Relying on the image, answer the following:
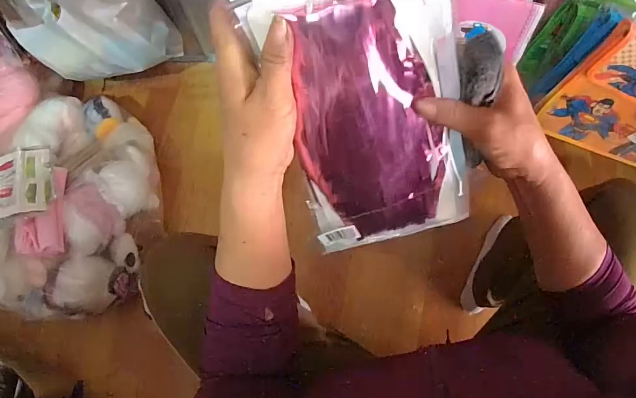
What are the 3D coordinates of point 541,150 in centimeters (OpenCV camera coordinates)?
(16.7, -3.6, 26.6)

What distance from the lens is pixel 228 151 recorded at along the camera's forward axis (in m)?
0.269

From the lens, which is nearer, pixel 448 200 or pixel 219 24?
pixel 219 24

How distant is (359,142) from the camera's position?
0.290 meters

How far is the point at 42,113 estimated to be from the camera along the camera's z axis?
74.2cm

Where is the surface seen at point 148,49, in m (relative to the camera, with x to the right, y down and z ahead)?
(-0.346, -0.305, 0.731)

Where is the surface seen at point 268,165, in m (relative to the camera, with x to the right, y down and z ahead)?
(-0.034, -0.023, 0.275)

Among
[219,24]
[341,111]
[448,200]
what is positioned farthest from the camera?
[448,200]

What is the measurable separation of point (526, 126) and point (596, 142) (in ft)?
1.421

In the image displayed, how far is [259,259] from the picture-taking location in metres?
0.305

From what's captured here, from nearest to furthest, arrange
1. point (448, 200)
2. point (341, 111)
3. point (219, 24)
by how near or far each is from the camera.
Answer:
1. point (219, 24)
2. point (341, 111)
3. point (448, 200)

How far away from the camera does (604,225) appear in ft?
1.456

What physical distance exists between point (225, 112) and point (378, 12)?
0.395 feet

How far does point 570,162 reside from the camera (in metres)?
0.863

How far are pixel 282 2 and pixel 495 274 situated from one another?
608mm

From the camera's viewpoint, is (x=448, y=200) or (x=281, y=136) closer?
(x=281, y=136)

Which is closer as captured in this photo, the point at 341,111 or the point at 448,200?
the point at 341,111

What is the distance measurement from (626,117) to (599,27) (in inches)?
7.25

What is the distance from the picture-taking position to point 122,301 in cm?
74.9

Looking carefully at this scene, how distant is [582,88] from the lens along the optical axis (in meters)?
0.459

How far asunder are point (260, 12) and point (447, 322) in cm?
72.4

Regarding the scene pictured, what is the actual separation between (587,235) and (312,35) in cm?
27.5

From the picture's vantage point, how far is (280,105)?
25.3 centimetres
